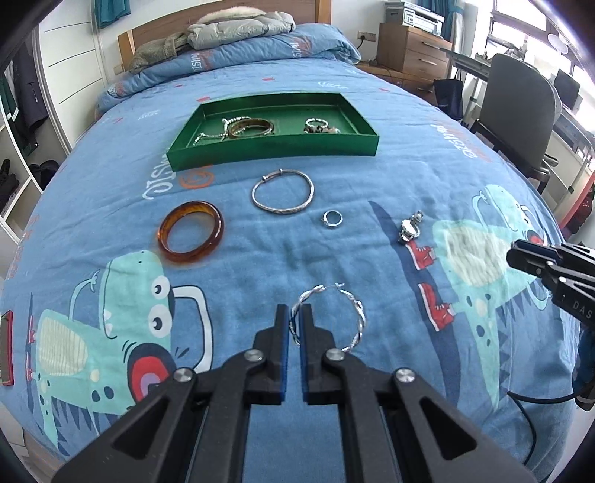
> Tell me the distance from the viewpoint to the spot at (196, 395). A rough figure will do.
The spot at (196, 395) appears at a camera distance of 6 centimetres.
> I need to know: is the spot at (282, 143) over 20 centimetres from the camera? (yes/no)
yes
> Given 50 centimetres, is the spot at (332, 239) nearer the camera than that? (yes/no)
yes
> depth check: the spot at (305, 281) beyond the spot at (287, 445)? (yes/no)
yes
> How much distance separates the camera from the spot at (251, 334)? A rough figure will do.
From where the picture was taken, the spot at (251, 334) is about 18 centimetres away.
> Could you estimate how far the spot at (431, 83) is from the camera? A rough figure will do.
Along the camera's viewing axis, the spot at (431, 83) is 123 centimetres out.
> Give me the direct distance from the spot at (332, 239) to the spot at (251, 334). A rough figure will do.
The spot at (332, 239) and the spot at (251, 334) are 12 centimetres apart.
